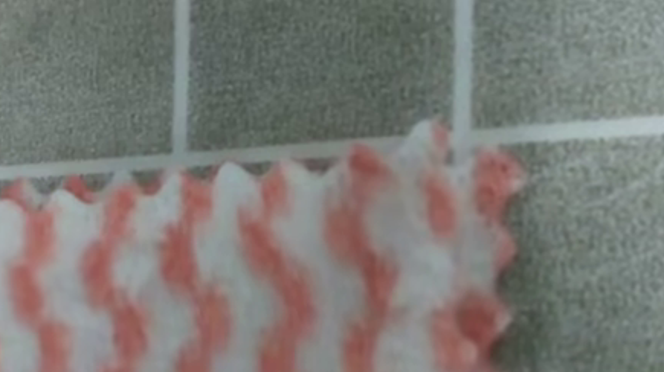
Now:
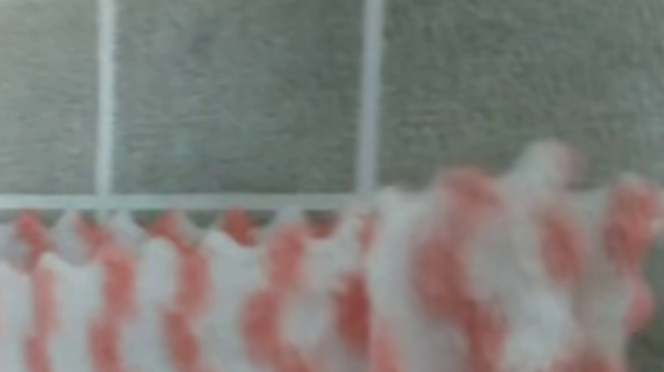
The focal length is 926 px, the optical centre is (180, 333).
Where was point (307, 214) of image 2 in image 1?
[133, 174]
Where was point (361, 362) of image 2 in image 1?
[180, 300]
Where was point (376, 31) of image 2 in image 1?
[184, 15]
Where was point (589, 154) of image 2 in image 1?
[357, 109]
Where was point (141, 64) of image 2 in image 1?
out of view
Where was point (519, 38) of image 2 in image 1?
[298, 17]
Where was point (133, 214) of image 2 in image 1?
out of view
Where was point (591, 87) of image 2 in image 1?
[356, 54]
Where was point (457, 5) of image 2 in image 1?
out of view
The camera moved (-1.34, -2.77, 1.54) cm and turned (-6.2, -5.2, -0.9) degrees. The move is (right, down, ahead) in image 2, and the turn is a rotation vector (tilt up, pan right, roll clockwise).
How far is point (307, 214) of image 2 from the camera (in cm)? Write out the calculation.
In image 1: (133, 174)
Lens distortion: small
Corrected for the turn = (133, 174) rotated by (6.2, 5.2, 0.9) degrees = (220, 68)
Disparity in y = 68 - 214 = -146 px
Pixels from centre = 68 - 333 = -265 px
Depth = (focal length × move down - pixels from centre × move ahead) / disparity = (926 × (-2.77) - (-265) × 1.54) / (-146) = (-2565.02 - (-408.1)) / (-146) = -2156.92 / (-146) = 14.8 cm
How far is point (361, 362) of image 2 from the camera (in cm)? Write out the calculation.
In image 1: (180, 300)
Lens distortion: small
Corrected for the turn = (180, 300) rotated by (6.2, 5.2, 0.9) degrees = (266, 199)
Disparity in y = 199 - 362 = -163 px
Pixels from centre = 199 - 333 = -134 px
Depth = (focal length × move down - pixels from centre × move ahead) / disparity = (926 × (-2.77) - (-134) × 1.54) / (-163) = (-2565.02 - (-206.36)) / (-163) = -2358.66 / (-163) = 14.5 cm
